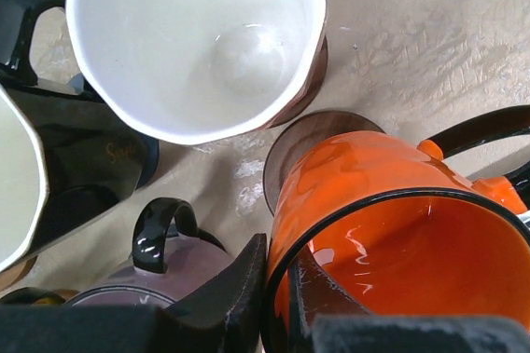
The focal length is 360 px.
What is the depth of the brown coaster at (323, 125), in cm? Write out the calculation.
Physical size ≈ 7.3 cm
Opposite edges: (263, 182), (355, 114)
Apparent size = √((355 - 263)² + (182 - 114)²) = 114 px
Distance from the camera = focal length × physical size / apparent size = 360 × 7.3 / 114 = 23.1 cm
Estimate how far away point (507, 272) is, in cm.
12.2
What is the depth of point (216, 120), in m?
0.14
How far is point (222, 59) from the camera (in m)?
0.23
